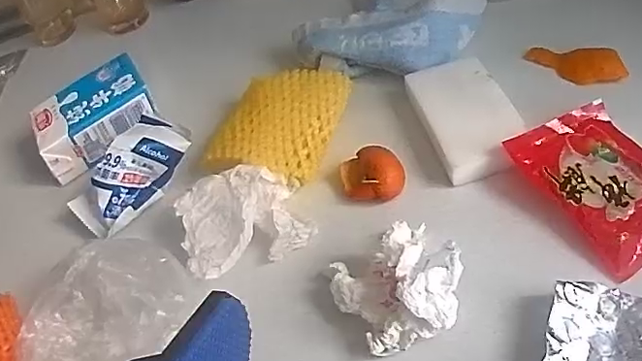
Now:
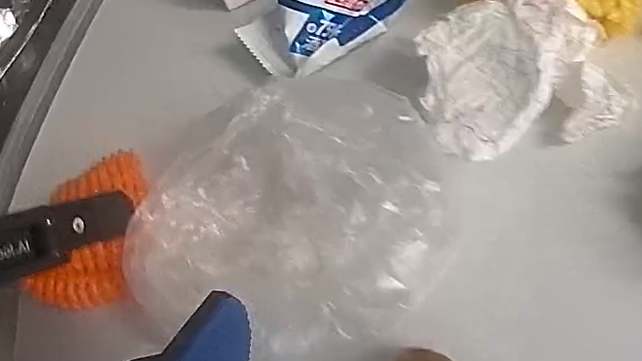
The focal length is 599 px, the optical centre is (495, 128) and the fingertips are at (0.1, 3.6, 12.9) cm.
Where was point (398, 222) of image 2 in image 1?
[165, 321]
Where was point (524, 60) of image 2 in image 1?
[235, 213]
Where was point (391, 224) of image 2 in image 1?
[161, 323]
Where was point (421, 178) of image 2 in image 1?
[173, 294]
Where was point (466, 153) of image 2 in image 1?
[203, 276]
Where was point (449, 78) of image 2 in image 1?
[195, 229]
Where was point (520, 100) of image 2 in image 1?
[235, 239]
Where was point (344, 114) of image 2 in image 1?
[131, 261]
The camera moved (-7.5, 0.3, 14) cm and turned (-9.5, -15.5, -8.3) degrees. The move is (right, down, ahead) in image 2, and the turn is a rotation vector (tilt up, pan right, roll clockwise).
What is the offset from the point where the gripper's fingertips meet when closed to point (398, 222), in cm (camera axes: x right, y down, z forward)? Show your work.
Match in image 1: (165, 321)
Lens distortion: too large to triangulate
Depth by eye ≈ 21.2 cm
Right of the camera = (x − centre x) × depth / focal length = (398 − 495) × 21.2 / 599 = -3.4 cm
Down from the camera = (y − centre y) × depth / focal length = (222 − 128) × 21.2 / 599 = 3.3 cm
Offset = (right, down, depth) − fingertips = (-3.4, 3.3, 21.2) − (0.1, 3.6, 12.9) = (-3.5, -0.3, 8.3) cm
Between the fingers? no
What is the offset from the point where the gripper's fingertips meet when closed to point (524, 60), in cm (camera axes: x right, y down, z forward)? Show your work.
Match in image 1: (235, 213)
Lens distortion: too large to triangulate
Depth by eye ≈ 23.0 cm
Right of the camera = (x − centre x) × depth / focal length = (524 − 495) × 23.0 / 599 = 1.1 cm
Down from the camera = (y − centre y) × depth / focal length = (60 − 128) × 23.0 / 599 = -2.6 cm
Offset = (right, down, depth) − fingertips = (1.1, -2.6, 23.0) − (0.1, 3.6, 12.9) = (1.0, -6.2, 10.1) cm
Between the fingers? no
